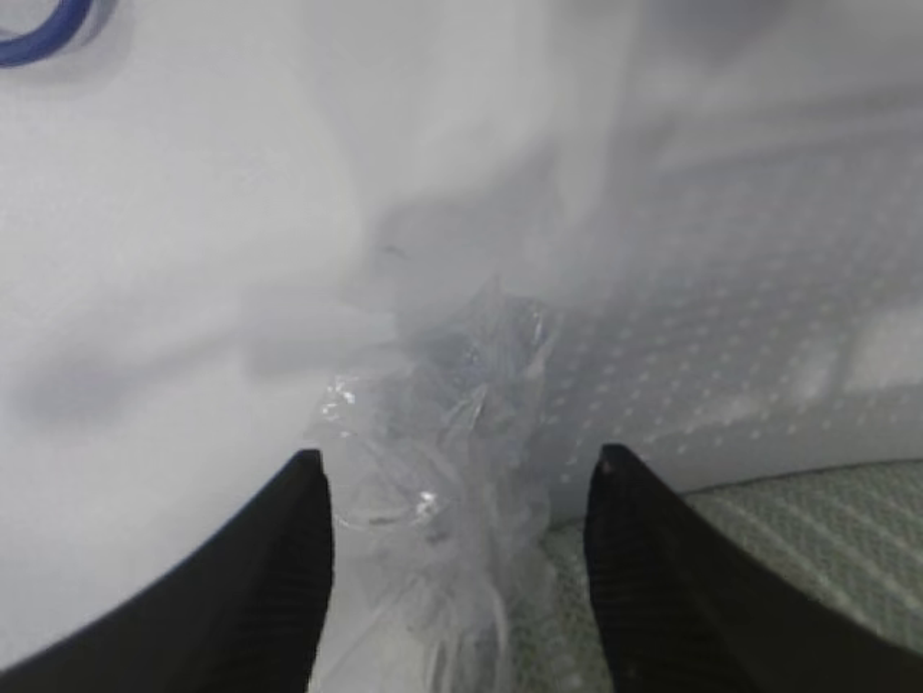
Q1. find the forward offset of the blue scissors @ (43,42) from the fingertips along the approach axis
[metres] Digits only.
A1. 0.034

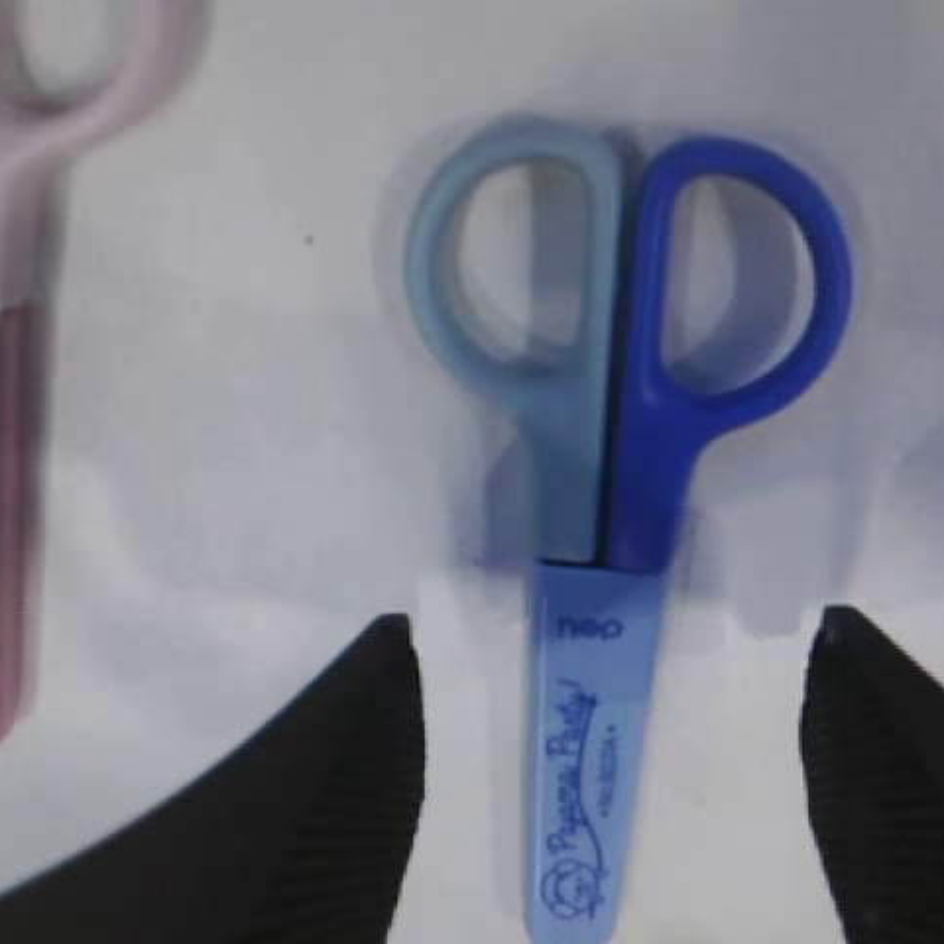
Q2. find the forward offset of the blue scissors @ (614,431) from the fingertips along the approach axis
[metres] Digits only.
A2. 0.013

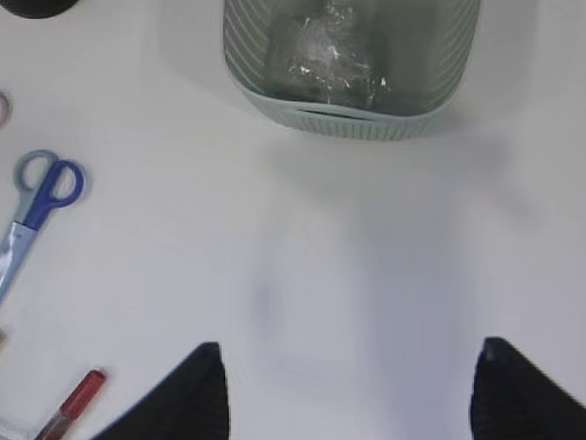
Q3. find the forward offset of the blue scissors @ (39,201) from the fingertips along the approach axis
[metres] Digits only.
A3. 0.298

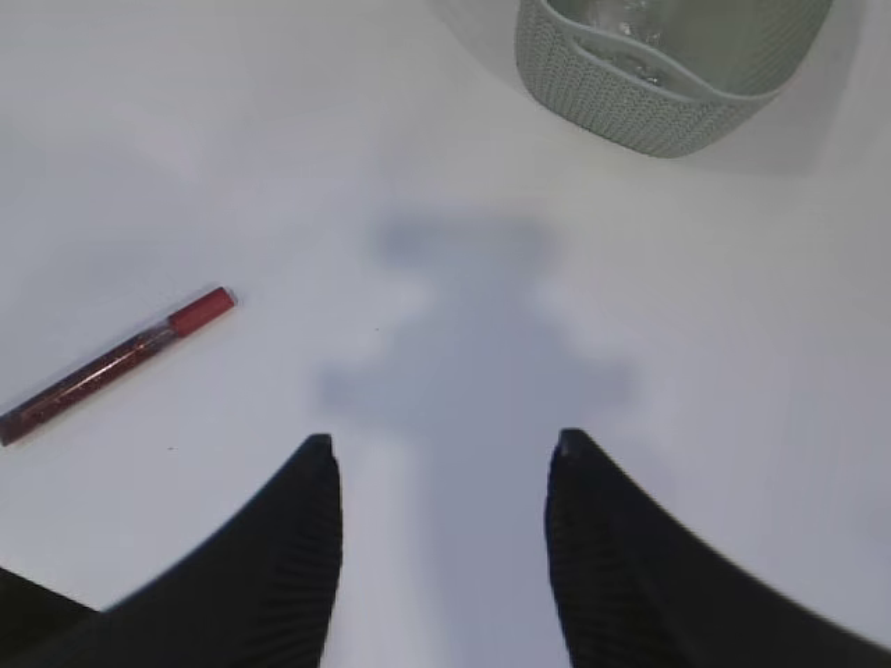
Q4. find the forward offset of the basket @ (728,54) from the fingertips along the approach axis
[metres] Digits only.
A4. 0.364

